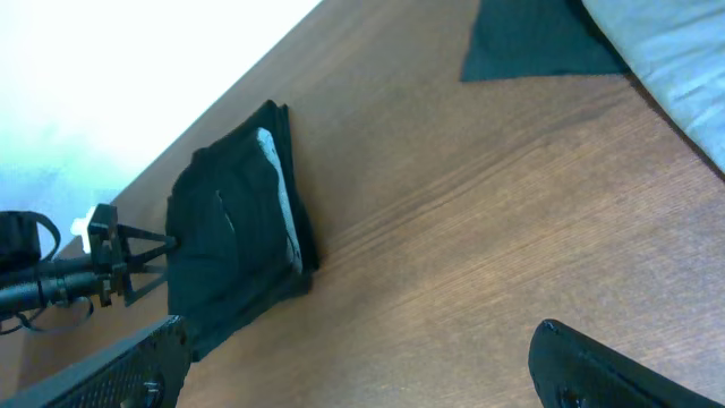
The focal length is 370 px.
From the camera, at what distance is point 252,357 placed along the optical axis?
1.476ft

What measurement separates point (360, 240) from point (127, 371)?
34.4cm

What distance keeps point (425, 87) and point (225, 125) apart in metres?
0.38

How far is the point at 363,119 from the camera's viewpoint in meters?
0.46

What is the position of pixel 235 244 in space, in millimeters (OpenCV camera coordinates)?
(-177, 59, 523)

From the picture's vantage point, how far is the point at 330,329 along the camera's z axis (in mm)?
399

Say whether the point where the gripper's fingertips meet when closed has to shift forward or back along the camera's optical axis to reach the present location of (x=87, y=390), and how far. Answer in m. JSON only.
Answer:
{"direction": "back", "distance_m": 0.034}

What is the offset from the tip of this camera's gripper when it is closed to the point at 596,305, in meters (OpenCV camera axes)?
(0.178, 0.042, 0.178)

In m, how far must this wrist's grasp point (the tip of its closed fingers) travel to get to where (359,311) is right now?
0.30

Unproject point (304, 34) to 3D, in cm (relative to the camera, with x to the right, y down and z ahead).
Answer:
(-8.9, -27.0, 58.9)

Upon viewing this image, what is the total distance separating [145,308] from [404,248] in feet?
1.60

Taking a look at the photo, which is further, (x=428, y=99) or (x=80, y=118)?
(x=80, y=118)

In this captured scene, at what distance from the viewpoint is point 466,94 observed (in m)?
0.39

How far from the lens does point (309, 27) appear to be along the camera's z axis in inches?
23.01

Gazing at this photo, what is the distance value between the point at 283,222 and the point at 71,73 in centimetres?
43.2

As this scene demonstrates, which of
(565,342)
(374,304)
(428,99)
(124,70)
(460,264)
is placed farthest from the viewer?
(124,70)

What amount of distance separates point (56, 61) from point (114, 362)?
68.2 centimetres

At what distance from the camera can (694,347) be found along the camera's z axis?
0.781 ft

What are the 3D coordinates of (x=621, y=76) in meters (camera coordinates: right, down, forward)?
(0.223, -0.107, 0.309)

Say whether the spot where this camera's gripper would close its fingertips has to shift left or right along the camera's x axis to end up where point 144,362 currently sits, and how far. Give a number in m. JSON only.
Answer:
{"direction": "left", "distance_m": 0.044}

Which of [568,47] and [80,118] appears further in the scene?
[80,118]

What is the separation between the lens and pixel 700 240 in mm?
251

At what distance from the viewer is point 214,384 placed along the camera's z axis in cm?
47.3

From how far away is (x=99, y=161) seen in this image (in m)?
0.72

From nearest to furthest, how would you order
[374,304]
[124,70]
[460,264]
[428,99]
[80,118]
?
[460,264]
[374,304]
[428,99]
[124,70]
[80,118]

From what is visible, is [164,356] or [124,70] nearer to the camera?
[164,356]

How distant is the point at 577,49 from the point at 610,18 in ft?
0.10
